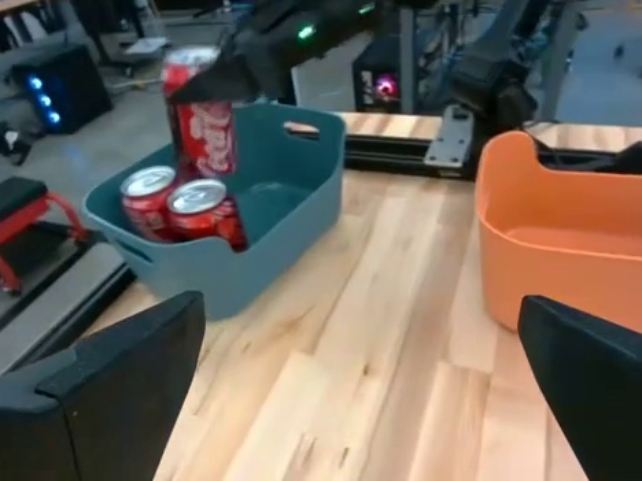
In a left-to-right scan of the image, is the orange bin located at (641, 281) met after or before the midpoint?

after

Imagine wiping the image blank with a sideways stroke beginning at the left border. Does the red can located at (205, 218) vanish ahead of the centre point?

yes

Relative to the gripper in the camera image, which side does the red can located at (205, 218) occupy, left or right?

left

